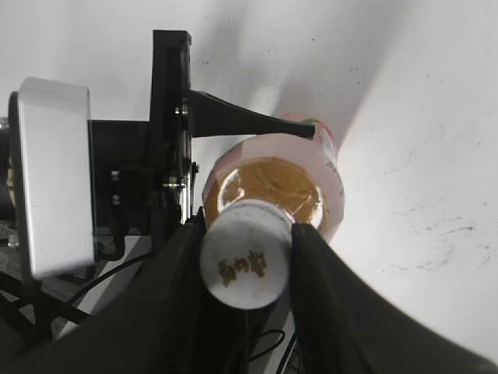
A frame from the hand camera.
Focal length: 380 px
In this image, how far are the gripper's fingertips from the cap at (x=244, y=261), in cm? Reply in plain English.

0.7cm.

